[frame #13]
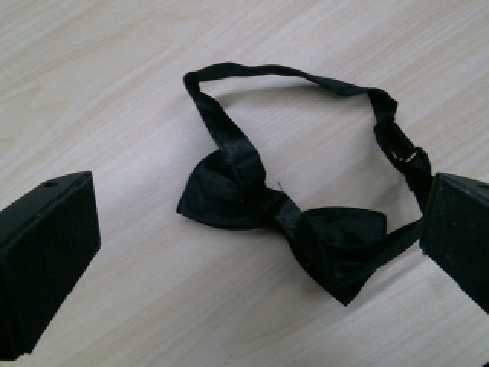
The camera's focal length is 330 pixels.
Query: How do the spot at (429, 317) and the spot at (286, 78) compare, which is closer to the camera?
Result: spot at (429, 317)
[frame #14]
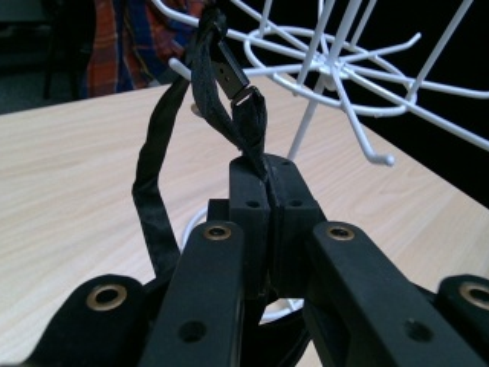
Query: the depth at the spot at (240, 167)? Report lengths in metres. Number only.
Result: 0.116
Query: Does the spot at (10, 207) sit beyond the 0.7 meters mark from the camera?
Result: No.
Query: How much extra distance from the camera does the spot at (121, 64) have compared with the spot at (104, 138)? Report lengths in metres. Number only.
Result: 0.729
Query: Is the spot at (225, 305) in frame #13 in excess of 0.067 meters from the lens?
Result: Yes.
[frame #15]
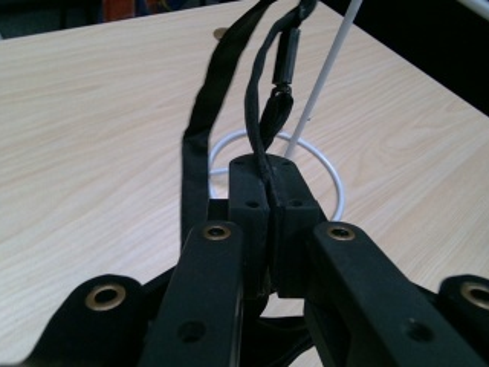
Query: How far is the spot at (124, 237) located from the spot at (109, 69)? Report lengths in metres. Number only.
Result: 0.220
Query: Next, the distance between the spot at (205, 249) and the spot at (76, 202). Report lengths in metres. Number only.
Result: 0.235
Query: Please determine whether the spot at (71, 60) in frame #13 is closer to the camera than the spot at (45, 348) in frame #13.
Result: No.
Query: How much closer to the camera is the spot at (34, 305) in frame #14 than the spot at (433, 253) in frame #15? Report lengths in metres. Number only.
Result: 0.067
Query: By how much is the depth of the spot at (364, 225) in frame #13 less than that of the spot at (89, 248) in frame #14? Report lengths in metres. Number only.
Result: 0.134
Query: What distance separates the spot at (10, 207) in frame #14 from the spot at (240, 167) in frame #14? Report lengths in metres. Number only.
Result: 0.294
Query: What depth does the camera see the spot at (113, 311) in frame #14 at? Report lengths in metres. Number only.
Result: 0.058
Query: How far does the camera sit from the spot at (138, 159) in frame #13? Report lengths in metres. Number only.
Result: 0.190
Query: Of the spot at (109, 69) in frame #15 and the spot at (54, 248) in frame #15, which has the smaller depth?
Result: spot at (54, 248) in frame #15
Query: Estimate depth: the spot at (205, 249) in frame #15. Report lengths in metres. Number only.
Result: 0.071
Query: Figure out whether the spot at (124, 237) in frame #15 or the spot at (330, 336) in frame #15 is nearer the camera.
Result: spot at (330, 336) in frame #15
